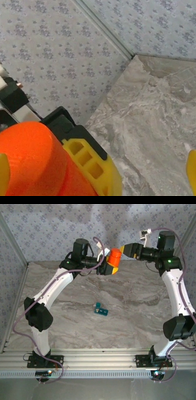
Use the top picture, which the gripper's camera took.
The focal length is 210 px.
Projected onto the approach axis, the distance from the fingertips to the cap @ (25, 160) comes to 0.007 m.
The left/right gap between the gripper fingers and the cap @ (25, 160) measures 0.035 m left.
